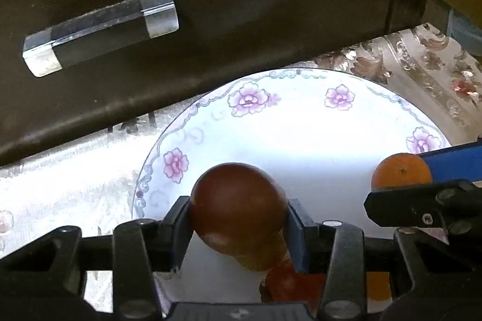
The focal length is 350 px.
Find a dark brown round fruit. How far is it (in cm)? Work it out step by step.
Position in the image: (239, 208)
Opposite edges: (202, 175), (268, 241)
Apparent size = √((268 − 202)² + (241 − 175)²) = 93 px
True size ≈ 3.7 cm
Distance = focal length × true size / apparent size = 350 × 3.7 / 93 = 13.9 cm
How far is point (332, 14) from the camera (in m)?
0.25
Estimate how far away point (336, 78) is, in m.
0.22
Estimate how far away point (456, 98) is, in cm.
24.1
